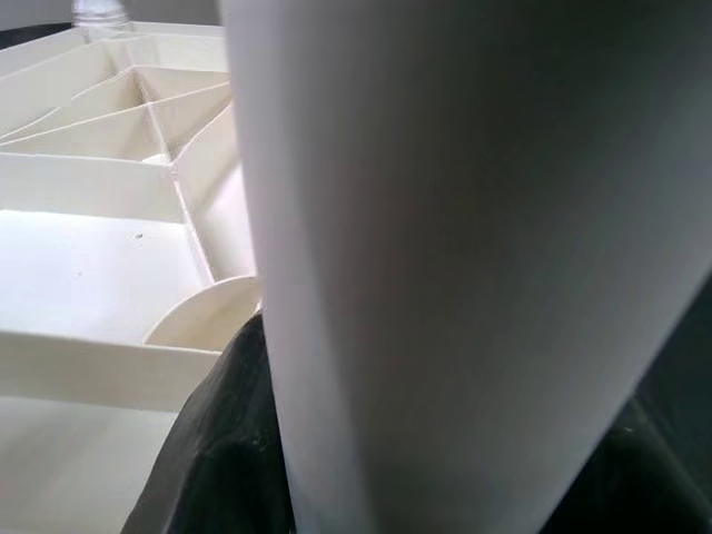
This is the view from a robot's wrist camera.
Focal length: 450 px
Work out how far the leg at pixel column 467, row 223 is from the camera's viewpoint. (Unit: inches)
2 inches
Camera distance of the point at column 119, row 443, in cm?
15 centimetres
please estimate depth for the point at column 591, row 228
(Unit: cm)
5 centimetres
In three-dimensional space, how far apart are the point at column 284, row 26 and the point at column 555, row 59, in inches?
1 inch
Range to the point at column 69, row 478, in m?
0.14 metres
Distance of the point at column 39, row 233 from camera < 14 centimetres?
nope
